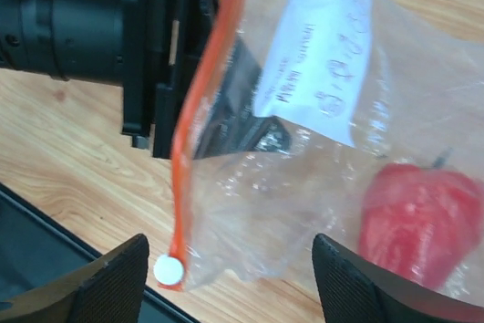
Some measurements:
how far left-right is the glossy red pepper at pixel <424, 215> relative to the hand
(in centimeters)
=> My estimate is 12.1 centimeters right.
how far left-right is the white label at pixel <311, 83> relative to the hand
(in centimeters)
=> My estimate is 3.8 centimeters right.
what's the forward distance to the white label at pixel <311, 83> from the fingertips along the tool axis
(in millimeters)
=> 67 millimeters more.
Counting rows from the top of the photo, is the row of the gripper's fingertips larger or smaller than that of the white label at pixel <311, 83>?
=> The row number is larger for the gripper's fingertips.
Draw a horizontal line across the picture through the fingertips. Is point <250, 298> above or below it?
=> In the picture, point <250, 298> is below the fingertips.
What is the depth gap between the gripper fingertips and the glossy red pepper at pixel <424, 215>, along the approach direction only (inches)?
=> About 2.1 inches, forward only.
